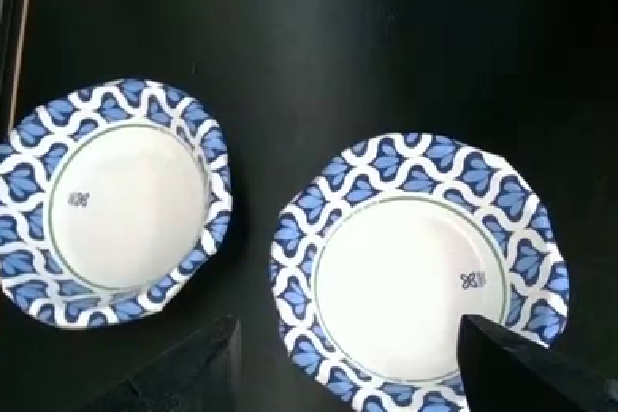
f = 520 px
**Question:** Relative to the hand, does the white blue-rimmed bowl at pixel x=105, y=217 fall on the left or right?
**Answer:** left

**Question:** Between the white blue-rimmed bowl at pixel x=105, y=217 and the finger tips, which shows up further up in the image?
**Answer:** the white blue-rimmed bowl at pixel x=105, y=217

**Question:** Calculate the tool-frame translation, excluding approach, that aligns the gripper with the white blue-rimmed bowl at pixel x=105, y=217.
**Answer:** left: 17.3 cm, then down: 5.7 cm

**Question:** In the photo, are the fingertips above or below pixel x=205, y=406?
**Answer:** above

